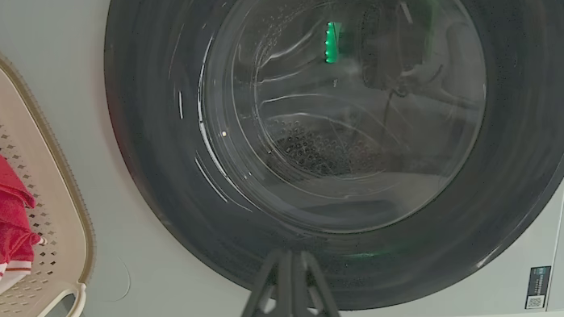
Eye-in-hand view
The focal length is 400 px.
estimated depth of pixel 215,139: 44 centimeters.
depth of pixel 133,298: 52 centimeters.
pixel 404,302 depth: 41 centimeters.
pixel 404,166 camera depth: 42 centimeters.
range pixel 47,227 to pixel 215,139: 21 centimeters.
viewer distance to pixel 47,227: 45 centimeters.
